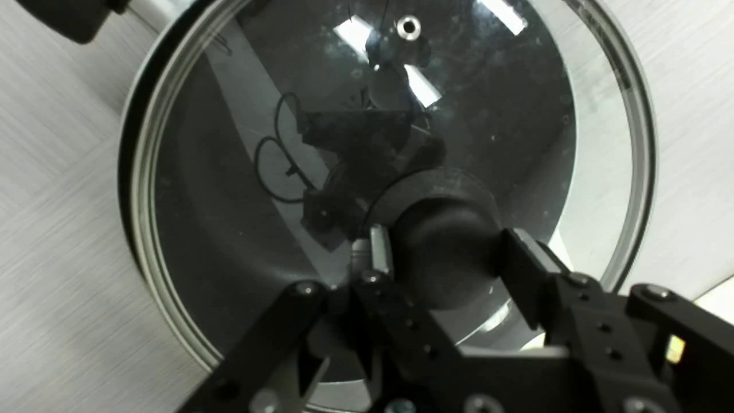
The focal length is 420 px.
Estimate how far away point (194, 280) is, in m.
0.20
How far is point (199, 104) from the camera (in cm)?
18.1
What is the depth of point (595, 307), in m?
0.11
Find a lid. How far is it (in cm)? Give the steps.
Position in the image: (324, 99)
Opposite edges: (131, 198), (647, 98)
Apparent size = √((647 - 131)² + (198 - 98)²) = 526 px
Actual size ≈ 25.4 cm
Distance from the camera = focal length × actual size / apparent size = 420 × 25.4 / 526 = 20.3 cm
